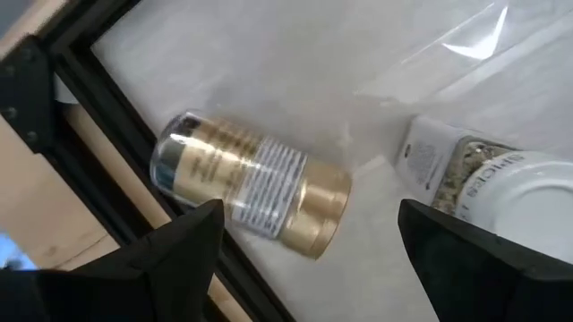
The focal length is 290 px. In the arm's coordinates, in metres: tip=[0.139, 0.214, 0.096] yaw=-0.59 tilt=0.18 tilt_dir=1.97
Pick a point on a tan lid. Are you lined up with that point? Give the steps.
Tan lid: at (316, 206)
Going straight down, the gripper lands at: (322, 171)
Offset right in the picture: about -0.002 m
Offset up in the picture: about -0.016 m
Picture right, in the arm's axes = (cos(yaw), sin(yaw)) = (cos(-0.59), sin(-0.59)) = (0.831, -0.556)
Picture up, in the arm's axes = (-sin(yaw), cos(yaw)) = (0.556, 0.831)
Move = offset right * picture right + offset up * picture up = -0.002 * (0.831, -0.556) + (-0.016) * (0.556, 0.831) = (-0.011, -0.012) m
Target = tip + move = (0.139, 0.214) + (-0.011, -0.012) = (0.128, 0.202) m
Distance to move = sqrt((-0.011)^2 + (-0.012)^2) = 0.016 m
Lined up (within 0.02 m)? 0.016 < 0.02, so yes
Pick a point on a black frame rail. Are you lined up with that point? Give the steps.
Black frame rail: at (107, 116)
Going straight down, the gripper lands at: (322, 171)
Offset right in the picture: about -0.156 m
Offset up in the picture: about 0.029 m
Picture right, in the arm's axes = (cos(yaw), sin(yaw)) = (cos(-0.59), sin(-0.59)) = (0.831, -0.556)
Picture up, in the arm's axes = (-sin(yaw), cos(yaw)) = (0.556, 0.831)
Move = offset right * picture right + offset up * picture up = -0.156 * (0.831, -0.556) + 0.029 * (0.556, 0.831) = (-0.114, 0.111) m
Target = tip + move = (0.139, 0.214) + (-0.114, 0.111) = (0.025, 0.325) m
Distance to move = sqrt((-0.114)^2 + 0.111^2) = 0.159 m
Lined up (within 0.02 m)? 0.159 >= 0.02, so no
